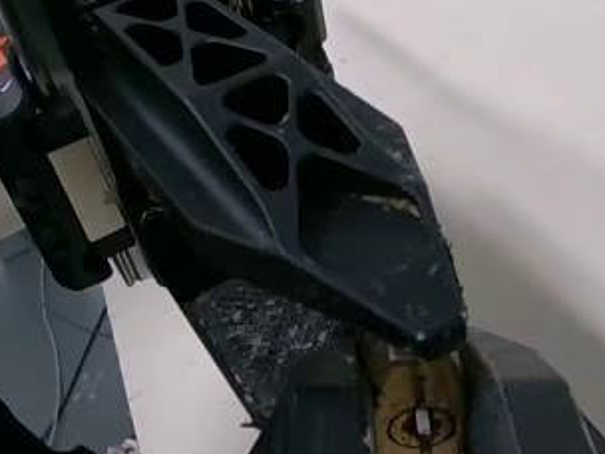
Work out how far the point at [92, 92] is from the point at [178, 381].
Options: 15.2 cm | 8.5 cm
15.2 cm
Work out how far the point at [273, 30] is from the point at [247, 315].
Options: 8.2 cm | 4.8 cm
4.8 cm
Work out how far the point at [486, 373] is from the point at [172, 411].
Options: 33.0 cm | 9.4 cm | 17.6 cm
17.6 cm
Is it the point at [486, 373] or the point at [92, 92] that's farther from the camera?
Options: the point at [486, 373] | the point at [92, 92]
the point at [92, 92]
